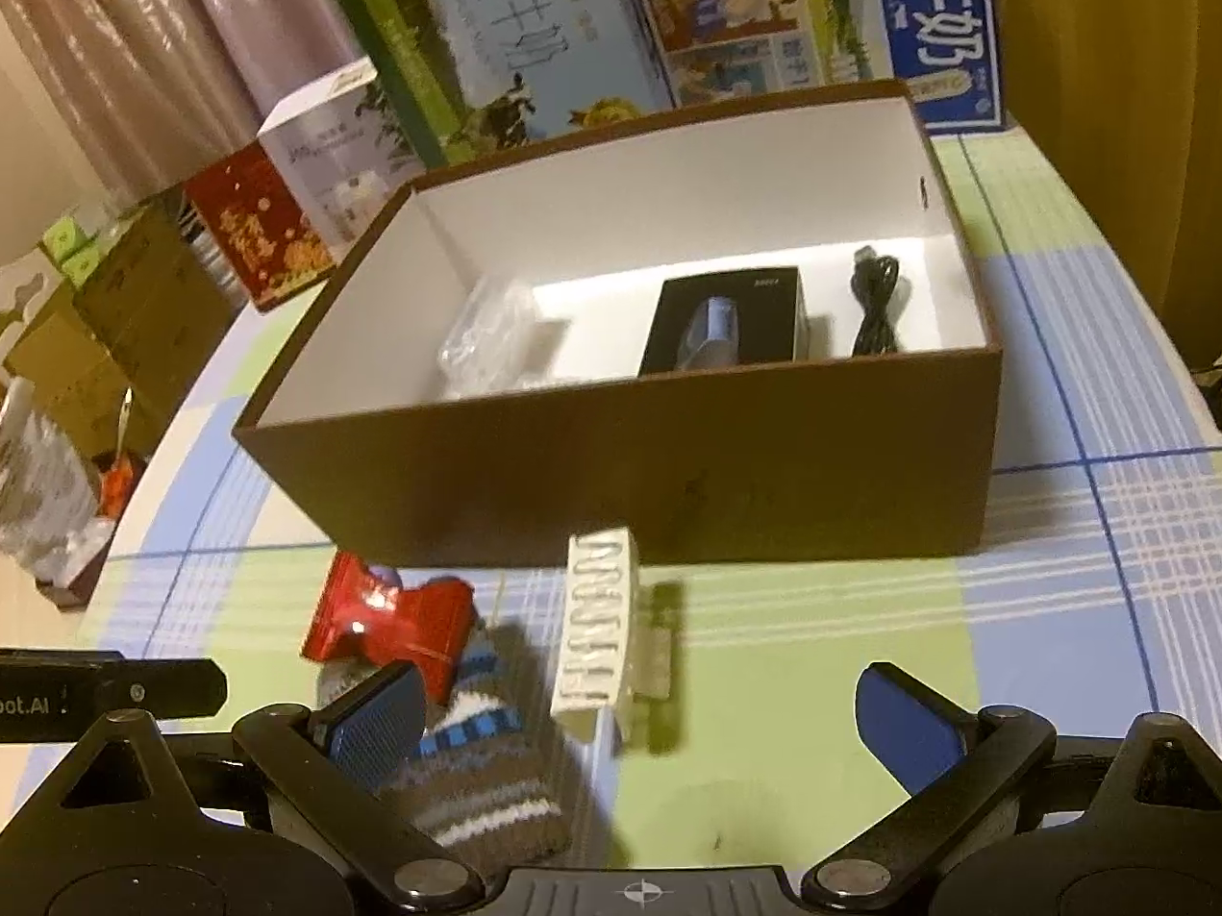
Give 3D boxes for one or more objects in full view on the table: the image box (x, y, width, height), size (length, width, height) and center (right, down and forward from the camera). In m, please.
- white plastic object: [550, 527, 119, 216]; [0.087, 0.032, 0.046]; [0.002, 0.079, 0.292] m

